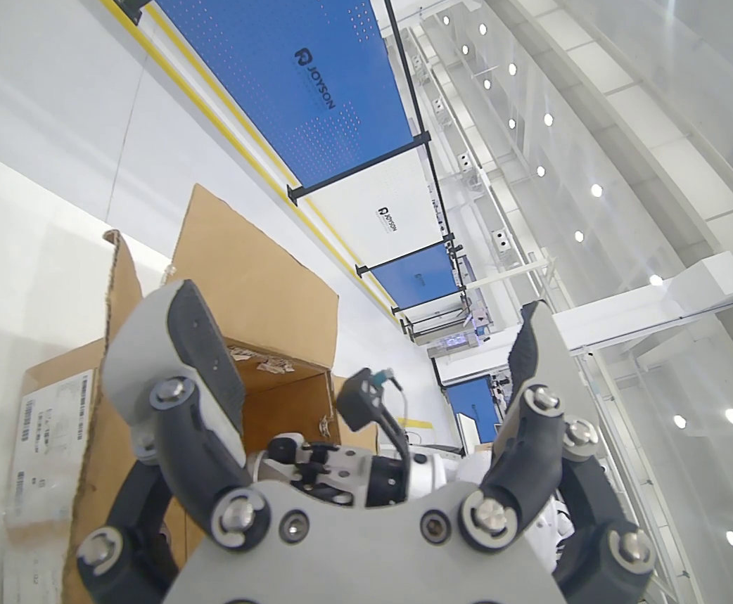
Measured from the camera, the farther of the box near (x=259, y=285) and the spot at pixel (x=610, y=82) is the spot at pixel (x=610, y=82).
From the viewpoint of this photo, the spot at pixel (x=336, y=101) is 2.03 metres away.
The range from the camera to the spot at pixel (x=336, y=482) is 0.33 metres.
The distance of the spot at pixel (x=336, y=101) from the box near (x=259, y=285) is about 2.07 metres.
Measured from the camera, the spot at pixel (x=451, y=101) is 7.50 metres away.
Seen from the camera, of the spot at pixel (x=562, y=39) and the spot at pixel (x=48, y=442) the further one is the spot at pixel (x=562, y=39).
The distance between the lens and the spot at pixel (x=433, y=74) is 7.21 metres.
